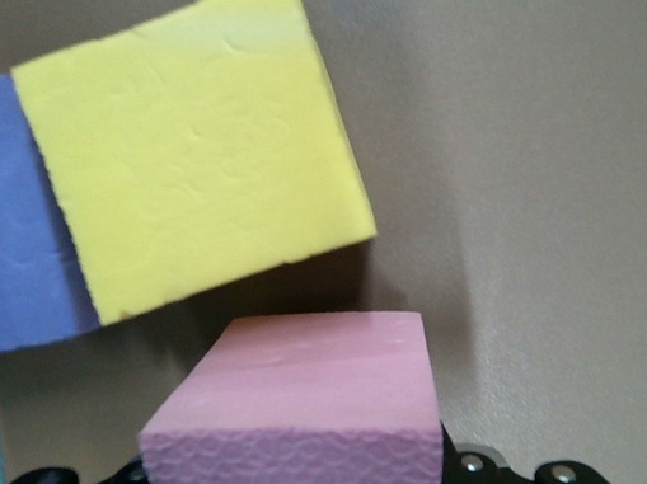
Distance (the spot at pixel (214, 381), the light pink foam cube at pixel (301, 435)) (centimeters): 2.9
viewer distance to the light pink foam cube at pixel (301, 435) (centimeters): 9.6
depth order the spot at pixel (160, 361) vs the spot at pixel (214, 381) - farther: spot at pixel (160, 361)
